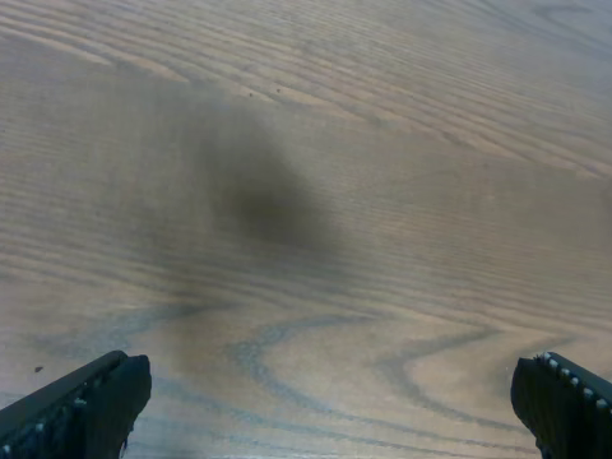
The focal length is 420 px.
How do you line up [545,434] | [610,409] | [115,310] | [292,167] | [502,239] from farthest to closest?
[502,239], [292,167], [115,310], [545,434], [610,409]

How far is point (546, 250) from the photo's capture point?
1.250ft

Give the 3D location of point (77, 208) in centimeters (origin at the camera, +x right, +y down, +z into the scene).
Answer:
(-15.9, -1.5, 30.0)

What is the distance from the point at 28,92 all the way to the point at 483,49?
1.474 ft

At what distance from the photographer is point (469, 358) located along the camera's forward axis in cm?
32.4

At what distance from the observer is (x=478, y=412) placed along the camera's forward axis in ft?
1.02

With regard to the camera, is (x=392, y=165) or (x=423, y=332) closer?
(x=423, y=332)

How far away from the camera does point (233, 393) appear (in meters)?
0.28

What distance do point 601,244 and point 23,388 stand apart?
1.631ft

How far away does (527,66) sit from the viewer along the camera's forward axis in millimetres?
472

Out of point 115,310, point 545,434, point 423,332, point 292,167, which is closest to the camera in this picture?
point 545,434

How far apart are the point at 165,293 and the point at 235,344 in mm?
60

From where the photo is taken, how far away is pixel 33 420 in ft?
0.22

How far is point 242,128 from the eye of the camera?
0.35 m

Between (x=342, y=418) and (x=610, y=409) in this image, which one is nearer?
(x=610, y=409)

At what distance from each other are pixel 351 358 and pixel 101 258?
7.45 inches

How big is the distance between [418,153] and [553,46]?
284mm

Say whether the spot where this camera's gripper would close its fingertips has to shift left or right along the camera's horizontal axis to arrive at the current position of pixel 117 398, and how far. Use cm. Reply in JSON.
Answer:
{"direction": "left", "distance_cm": 4.7}

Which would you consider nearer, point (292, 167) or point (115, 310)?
point (115, 310)

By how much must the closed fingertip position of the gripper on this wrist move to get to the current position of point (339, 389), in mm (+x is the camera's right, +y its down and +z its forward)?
(19, 81, 200)

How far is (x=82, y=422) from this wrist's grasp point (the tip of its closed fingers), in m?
0.05

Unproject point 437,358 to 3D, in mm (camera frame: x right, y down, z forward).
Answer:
(104, 102, 318)

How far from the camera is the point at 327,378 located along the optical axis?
296mm

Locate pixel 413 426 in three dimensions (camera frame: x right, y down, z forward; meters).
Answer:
(0.079, 0.144, 0.296)

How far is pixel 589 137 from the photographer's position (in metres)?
0.45

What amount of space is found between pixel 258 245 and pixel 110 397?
0.758ft

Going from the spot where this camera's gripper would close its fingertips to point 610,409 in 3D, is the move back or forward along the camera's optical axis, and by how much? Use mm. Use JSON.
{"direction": "back", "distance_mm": 28}
